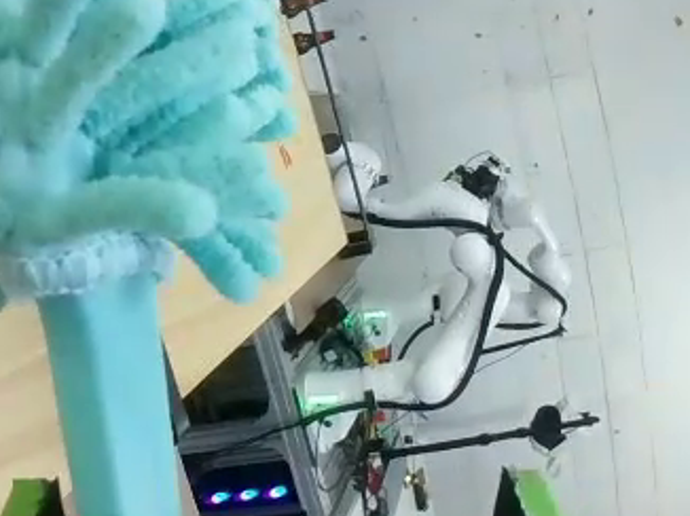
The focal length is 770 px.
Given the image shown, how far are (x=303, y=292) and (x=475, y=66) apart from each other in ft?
5.581

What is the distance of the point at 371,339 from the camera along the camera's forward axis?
239.4 centimetres

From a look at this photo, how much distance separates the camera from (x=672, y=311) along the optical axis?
3.194 m

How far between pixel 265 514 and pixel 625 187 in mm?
2087

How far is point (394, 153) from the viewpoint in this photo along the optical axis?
11.063 feet

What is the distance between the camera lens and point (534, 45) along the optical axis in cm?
311.2

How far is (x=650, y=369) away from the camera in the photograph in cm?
326.8

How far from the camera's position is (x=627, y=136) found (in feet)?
10.154

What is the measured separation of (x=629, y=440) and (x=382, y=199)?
2.108 m

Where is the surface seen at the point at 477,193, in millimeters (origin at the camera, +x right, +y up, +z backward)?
(337, 164, -1930)

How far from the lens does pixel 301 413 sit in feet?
6.195

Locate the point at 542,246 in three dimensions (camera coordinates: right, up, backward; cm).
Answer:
(49.5, 3.1, -188.3)

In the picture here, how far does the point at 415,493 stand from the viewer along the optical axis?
105.22 inches

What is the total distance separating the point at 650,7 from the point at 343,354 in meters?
1.999

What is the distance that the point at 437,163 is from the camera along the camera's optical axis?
3.333 meters

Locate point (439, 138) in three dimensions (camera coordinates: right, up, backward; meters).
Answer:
(0.413, 0.518, -3.305)

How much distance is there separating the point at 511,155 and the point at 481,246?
1550mm

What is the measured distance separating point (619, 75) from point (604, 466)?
1.771 metres
